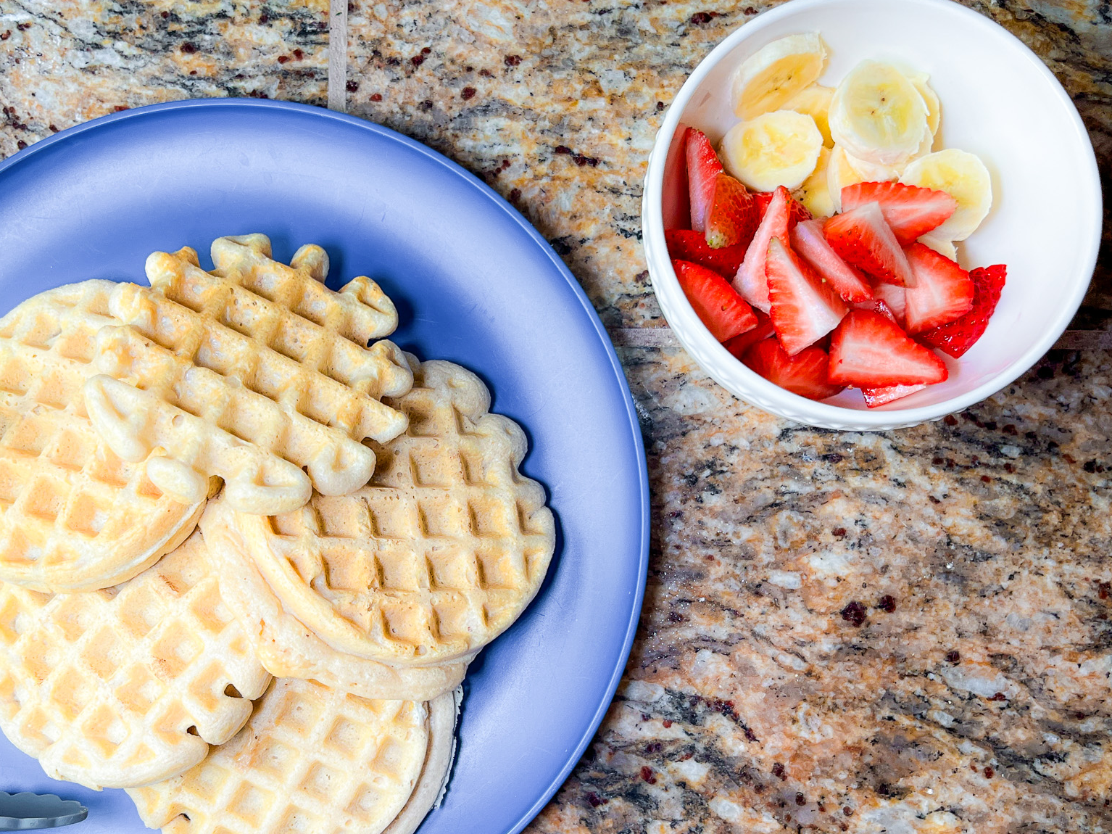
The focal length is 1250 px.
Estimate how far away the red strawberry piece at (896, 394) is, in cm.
40.0
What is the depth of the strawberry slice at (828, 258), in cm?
39.1
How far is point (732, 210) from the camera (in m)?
0.397
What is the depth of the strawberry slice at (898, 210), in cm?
38.4
